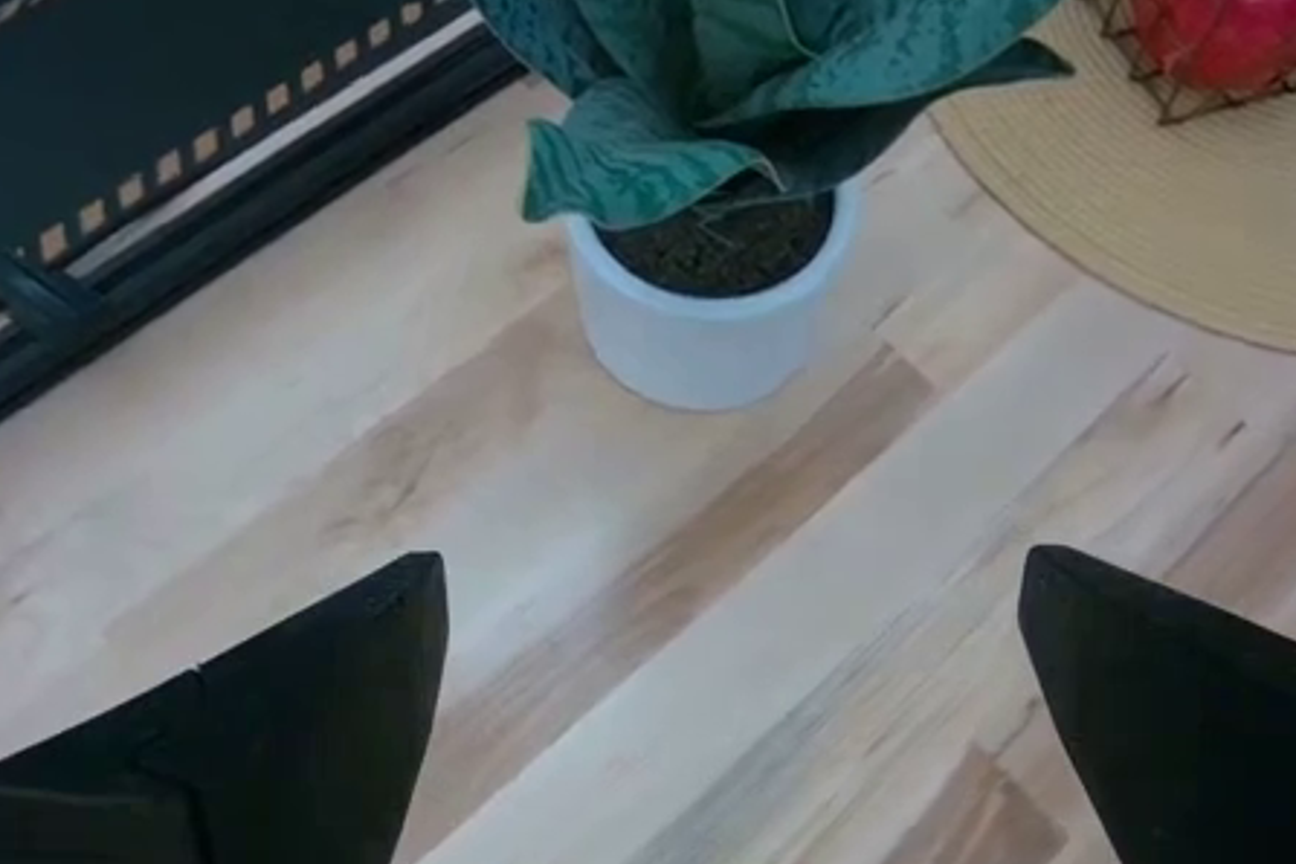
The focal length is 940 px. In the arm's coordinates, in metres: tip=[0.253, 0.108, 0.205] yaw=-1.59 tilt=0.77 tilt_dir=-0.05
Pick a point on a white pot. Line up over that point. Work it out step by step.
White pot: pixel (714, 308)
Where the gripper would land: (664, 756)
Error right in the image ≈ 0.013 m
Error up in the image ≈ 0.123 m
Image right, in the arm's axes = (cos(yaw), sin(yaw)) = (cos(-1.59), sin(-1.59)) = (-0.019, -1.000)
Image up, in the arm's axes = (-sin(yaw), cos(yaw)) = (1.000, -0.019)
Move = error right × image right + error up × image up = 0.013 × (-0.019, -1.000) + 0.123 × (1.000, -0.019) = (0.123, -0.015) m
Goal = tip + move = (0.253, 0.108) + (0.123, -0.015) = (0.376, 0.093) m
Length of the move = √(0.123² + (-0.015)²) = 0.124 m
Lined up before moving (within 0.02 m)? 0.124 ≥ 0.02, so no
